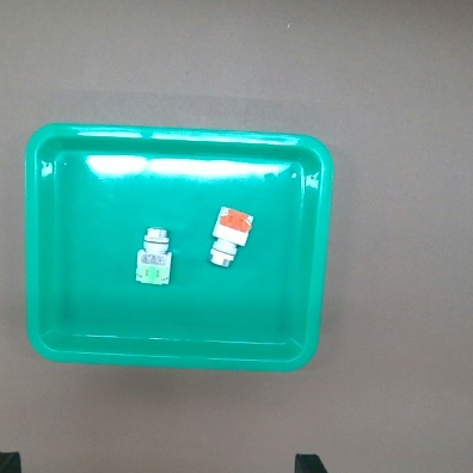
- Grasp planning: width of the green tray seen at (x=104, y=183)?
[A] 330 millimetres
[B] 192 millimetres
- [A] 330 millimetres
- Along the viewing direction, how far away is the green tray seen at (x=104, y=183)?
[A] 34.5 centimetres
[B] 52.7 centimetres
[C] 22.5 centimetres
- [B] 52.7 centimetres
